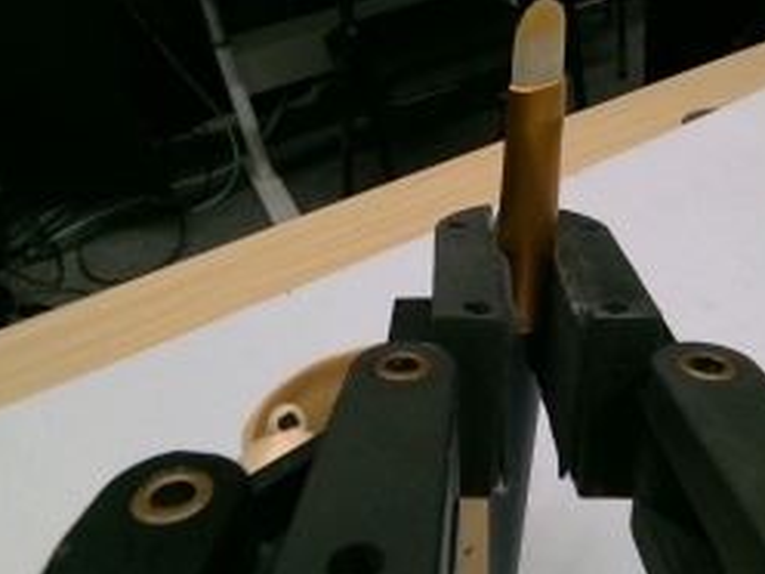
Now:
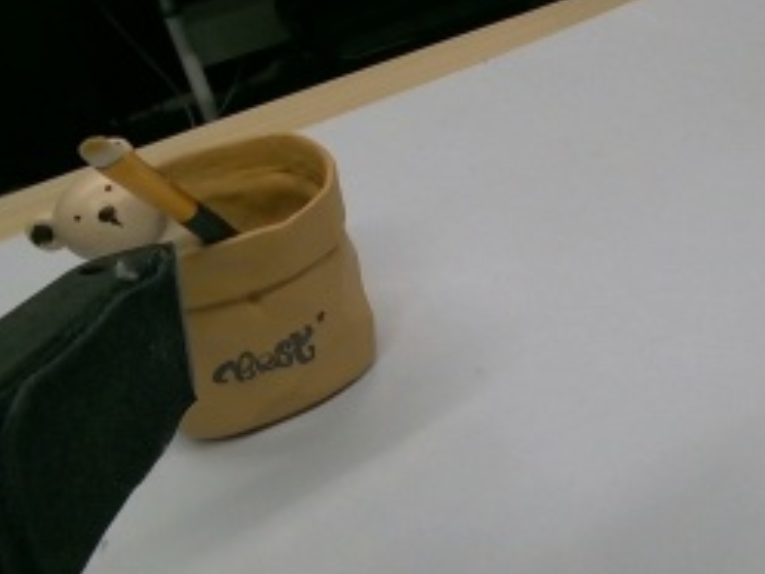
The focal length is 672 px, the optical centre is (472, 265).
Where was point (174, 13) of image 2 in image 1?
[224, 44]
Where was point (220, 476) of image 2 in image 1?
out of view
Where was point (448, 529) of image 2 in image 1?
out of view
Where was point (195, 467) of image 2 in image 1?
out of view
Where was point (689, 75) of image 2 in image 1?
out of view
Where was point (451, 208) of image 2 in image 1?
hidden
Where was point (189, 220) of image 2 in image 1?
hidden
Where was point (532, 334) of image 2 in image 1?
hidden
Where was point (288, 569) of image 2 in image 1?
out of view
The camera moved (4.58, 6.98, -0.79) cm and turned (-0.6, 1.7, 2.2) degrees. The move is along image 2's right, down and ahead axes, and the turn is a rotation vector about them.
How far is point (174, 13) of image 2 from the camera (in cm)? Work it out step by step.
Same point in image 1: (224, 44)
Lens distortion: small
With the camera's turn undone = (224, 44) rotated by (0.6, -1.7, -2.2) degrees = (192, 44)
Shift in y = 44 − 13 = 31 px
Pixels from centre = 44 − 265 = -221 px
Depth = (focal length × move down − pixels from centre × move ahead) / shift = (672 × 6.98 − (-221) × (-0.79)) / 31 = (4690.56 − 174.59) / 31 = 4515.97 / 31 = 145.7 cm
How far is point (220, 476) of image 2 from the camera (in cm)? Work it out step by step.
Same point in image 1: out of view, so can't triangulate
Depth ≈ 21.9 cm
